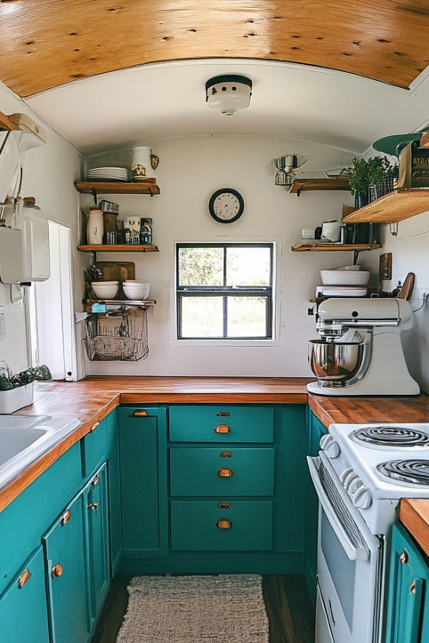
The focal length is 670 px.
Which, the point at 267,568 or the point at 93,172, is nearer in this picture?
the point at 267,568

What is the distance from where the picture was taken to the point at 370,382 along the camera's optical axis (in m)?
2.93

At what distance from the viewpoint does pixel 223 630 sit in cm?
269

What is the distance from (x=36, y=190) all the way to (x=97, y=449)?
51.4 inches

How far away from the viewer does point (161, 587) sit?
3114mm

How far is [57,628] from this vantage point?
1956 mm

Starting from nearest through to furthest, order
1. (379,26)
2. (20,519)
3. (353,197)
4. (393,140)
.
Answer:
(20,519), (379,26), (393,140), (353,197)

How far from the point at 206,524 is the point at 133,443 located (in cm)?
55

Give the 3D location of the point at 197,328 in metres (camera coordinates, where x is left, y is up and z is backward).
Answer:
(0.10, -0.05, -4.16)

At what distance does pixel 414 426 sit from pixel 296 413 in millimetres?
1101

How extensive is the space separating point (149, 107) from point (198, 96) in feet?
0.87

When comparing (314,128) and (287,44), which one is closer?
(287,44)

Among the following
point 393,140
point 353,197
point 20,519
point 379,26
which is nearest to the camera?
point 20,519

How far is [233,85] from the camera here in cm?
316

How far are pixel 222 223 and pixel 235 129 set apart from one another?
0.52 meters

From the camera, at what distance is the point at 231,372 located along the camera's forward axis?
4.13 m

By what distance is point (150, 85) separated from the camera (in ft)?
10.7

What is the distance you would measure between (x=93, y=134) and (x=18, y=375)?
5.11ft

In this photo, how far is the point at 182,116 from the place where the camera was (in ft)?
12.2

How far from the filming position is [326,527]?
7.05ft

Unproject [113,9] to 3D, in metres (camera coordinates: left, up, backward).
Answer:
(0.34, 1.03, -2.46)

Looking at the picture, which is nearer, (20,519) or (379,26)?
(20,519)

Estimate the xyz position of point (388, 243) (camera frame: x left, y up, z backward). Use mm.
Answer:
(-954, 415, -3774)
